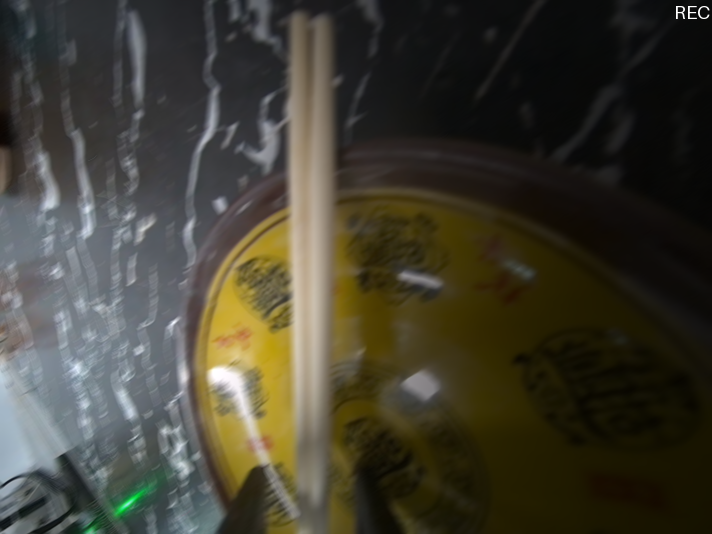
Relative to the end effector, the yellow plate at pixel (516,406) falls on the right.
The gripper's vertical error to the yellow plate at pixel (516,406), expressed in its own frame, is 1.6 inches up.
